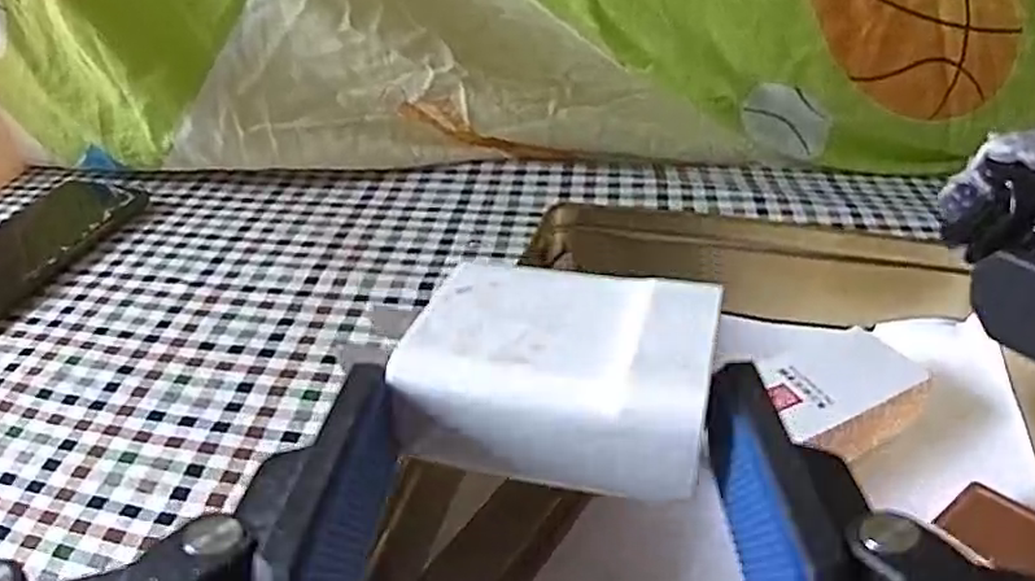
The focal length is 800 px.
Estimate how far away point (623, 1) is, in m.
0.431
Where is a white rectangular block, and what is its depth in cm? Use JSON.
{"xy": [571, 380], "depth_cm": 11.0}
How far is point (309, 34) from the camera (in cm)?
43.6
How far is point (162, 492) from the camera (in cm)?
22.9
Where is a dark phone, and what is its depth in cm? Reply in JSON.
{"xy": [30, 245], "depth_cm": 36.3}
